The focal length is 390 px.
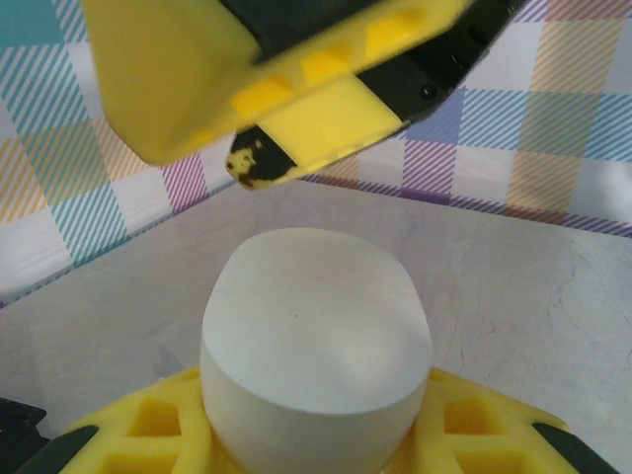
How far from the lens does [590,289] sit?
412 mm

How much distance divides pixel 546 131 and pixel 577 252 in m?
0.195

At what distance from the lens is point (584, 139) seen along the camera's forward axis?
0.545 metres

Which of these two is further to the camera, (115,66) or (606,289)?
(606,289)

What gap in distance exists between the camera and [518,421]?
0.061 meters

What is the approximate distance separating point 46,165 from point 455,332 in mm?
498

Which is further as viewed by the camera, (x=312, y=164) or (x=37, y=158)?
(x=37, y=158)

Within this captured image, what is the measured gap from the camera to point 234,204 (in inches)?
25.38

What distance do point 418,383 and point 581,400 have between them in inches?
12.71

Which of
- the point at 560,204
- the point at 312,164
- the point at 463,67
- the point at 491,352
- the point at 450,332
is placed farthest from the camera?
the point at 560,204

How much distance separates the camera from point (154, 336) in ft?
1.244

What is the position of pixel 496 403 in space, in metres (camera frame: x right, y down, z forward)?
(0.032, 0.029, 0.066)

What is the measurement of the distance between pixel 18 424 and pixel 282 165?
261 mm

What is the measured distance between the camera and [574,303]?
1.293ft

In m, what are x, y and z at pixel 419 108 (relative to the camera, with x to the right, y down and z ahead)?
(0.038, -0.046, 0.135)

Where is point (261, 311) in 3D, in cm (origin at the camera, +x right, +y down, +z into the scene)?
(-0.8, 1.2, 6.3)

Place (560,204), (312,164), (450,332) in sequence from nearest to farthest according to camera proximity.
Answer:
1. (312,164)
2. (450,332)
3. (560,204)

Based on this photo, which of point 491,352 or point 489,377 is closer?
point 489,377

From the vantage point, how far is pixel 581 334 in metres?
0.356

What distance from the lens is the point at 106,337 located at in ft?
1.245

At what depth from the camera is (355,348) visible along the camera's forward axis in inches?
2.38

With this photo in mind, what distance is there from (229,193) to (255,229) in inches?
6.14

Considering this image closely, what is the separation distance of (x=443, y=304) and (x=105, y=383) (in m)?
0.327
